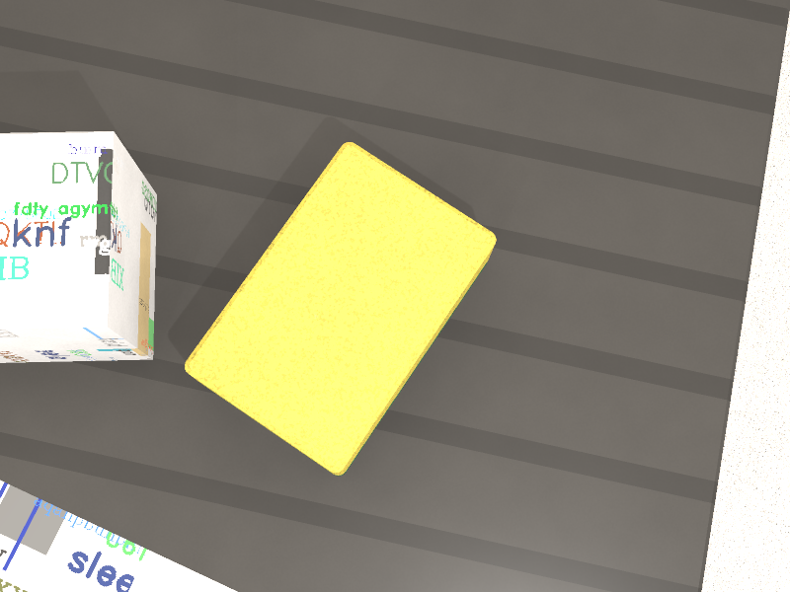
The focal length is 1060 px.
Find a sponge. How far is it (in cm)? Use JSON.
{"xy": [342, 308], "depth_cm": 38.3}
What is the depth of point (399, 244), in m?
0.39
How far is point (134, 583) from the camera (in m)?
0.40
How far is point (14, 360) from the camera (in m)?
0.41
